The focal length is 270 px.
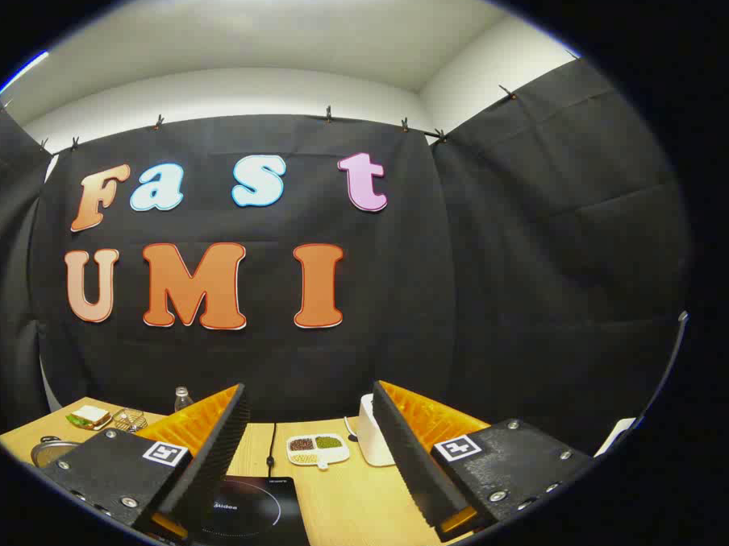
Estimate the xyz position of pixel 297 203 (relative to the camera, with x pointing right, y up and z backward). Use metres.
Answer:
(-0.234, 0.287, -0.878)

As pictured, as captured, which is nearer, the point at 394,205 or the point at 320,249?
the point at 320,249

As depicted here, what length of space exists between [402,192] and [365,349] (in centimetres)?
73.0

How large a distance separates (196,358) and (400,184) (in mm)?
1116

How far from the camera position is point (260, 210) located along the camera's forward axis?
2.707 feet

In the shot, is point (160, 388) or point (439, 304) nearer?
point (160, 388)

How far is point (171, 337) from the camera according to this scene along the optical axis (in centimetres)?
66.8

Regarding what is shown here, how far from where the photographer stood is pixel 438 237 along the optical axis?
1075 millimetres

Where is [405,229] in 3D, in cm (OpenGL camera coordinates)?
(16.9, 19.4, -102.7)

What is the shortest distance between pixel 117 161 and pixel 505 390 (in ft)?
6.20

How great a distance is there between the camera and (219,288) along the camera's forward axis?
746mm

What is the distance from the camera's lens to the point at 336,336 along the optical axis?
883mm

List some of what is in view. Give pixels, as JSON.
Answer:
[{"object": "cable", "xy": [272, 441]}, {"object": "black induction cooktop", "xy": [256, 506]}]

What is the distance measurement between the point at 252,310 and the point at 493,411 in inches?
39.75

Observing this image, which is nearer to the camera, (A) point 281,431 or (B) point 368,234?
(A) point 281,431

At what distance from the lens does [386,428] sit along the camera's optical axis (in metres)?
0.11

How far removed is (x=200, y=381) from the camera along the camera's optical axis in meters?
0.69

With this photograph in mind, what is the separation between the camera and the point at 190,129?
0.76m
